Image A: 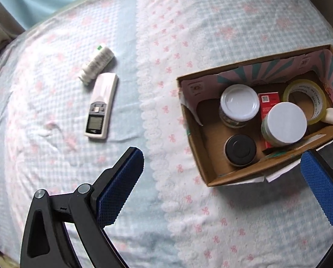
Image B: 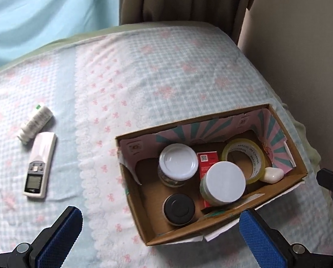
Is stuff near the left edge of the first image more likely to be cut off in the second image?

yes

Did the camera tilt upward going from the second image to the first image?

no

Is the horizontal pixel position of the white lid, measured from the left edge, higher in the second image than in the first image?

no

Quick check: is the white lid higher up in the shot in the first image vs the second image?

yes

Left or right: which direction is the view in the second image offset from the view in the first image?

right

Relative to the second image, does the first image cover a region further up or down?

down

